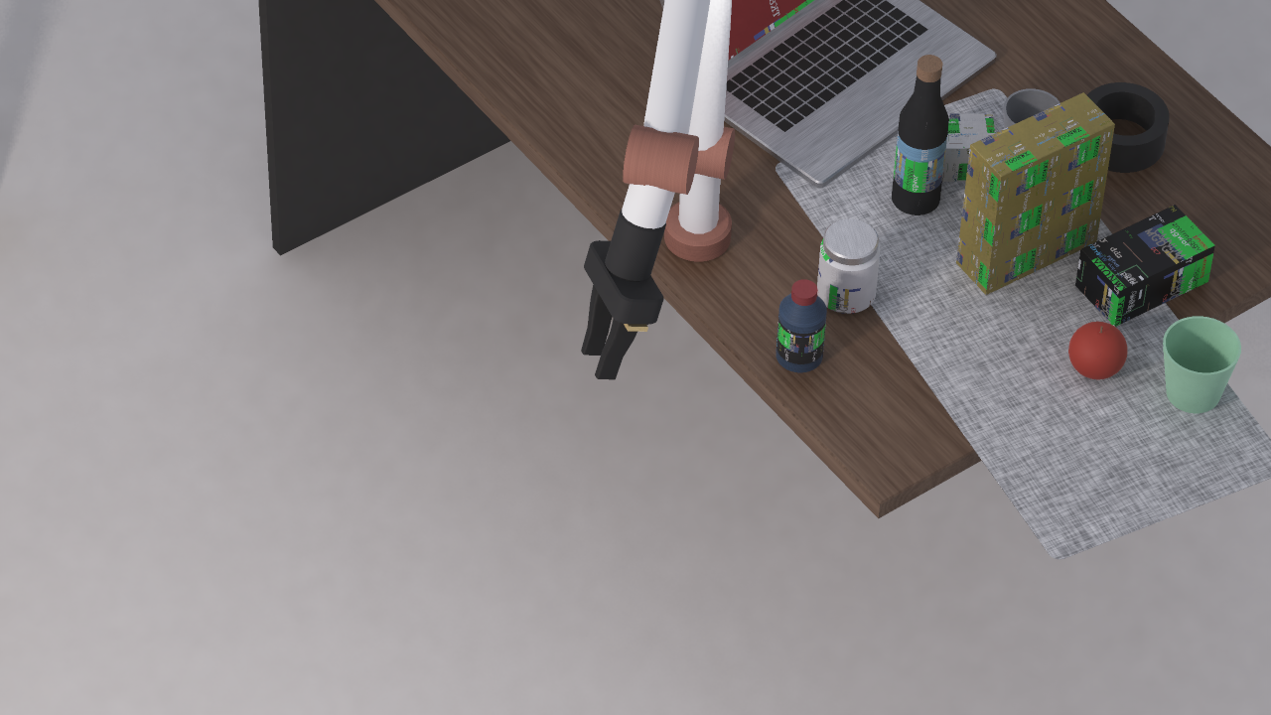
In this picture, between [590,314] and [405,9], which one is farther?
[405,9]

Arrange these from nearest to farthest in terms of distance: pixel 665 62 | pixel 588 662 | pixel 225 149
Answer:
pixel 665 62 → pixel 588 662 → pixel 225 149

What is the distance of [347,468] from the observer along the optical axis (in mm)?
5904

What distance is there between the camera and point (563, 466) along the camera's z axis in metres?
5.92

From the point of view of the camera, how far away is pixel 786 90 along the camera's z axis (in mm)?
5356

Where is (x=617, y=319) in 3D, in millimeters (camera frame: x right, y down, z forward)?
(-19, -40, 4467)

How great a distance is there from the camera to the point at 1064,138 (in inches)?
198.45

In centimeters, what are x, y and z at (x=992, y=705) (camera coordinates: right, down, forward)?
(47.2, 46.0, 566.1)

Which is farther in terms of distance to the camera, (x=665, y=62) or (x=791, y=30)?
(x=791, y=30)

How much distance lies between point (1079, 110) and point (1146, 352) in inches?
11.75

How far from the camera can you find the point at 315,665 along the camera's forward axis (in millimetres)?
5678

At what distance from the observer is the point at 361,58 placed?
19.644 feet

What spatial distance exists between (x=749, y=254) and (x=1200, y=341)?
1.830ft

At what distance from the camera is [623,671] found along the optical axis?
18.647ft

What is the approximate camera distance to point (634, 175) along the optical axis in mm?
4413

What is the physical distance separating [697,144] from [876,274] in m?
0.71

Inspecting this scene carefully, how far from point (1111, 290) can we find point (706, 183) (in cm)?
49.8
